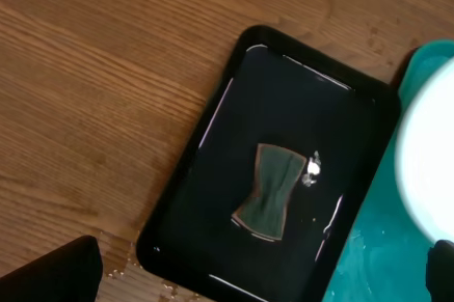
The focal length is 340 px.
Question: how far the turquoise tray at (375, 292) from gripper fingers
Measure in centimeters.
Answer: 32.8 cm.

